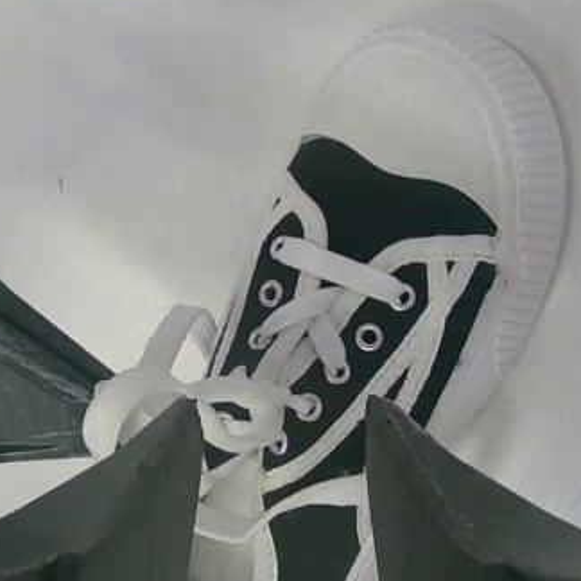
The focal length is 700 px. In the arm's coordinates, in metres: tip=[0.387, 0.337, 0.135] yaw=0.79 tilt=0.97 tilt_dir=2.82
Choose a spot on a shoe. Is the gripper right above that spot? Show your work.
Shoe: pixel (400, 268)
Where the gripper would land: (419, 379)
Offset right in the image ≈ -0.006 m
Offset up in the image ≈ 0.034 m
Image right, in the arm's axes = (cos(yaw), sin(yaw)) = (cos(0.79), sin(0.79)) = (0.704, 0.710)
Image up, in the arm's axes = (-sin(yaw), cos(yaw)) = (-0.710, 0.704)
Move = offset right · image right + offset up · image up = -0.006 · (0.704, 0.710) + 0.034 · (-0.710, 0.704) = (-0.028, 0.020) m
New position = tip + move = (0.387, 0.337) + (-0.028, 0.020) = (0.359, 0.357) m
Length of the move = √((-0.028)² + 0.020²) = 0.034 m
Lined up (within 0.02 m)? 0.034 ≥ 0.02, so no
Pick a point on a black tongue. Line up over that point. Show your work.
Black tongue: pixel (372, 207)
Where the gripper would land: (419, 379)
Offset right in the image ≈ -0.017 m
Offset up in the image ≈ 0.054 m
Image right, in the arm's axes = (cos(yaw), sin(yaw)) = (cos(0.79), sin(0.79)) = (0.704, 0.710)
Image up, in the arm's axes = (-sin(yaw), cos(yaw)) = (-0.710, 0.704)
Move = offset right · image right + offset up · image up = -0.017 · (0.704, 0.710) + 0.054 · (-0.710, 0.704) = (-0.050, 0.026) m
New position = tip + move = (0.387, 0.337) + (-0.050, 0.026) = (0.337, 0.363) m
Length of the move = √((-0.050)² + 0.026²) = 0.056 m
Lined up before the move (within 0.02 m)? 0.056 ≥ 0.02, so no
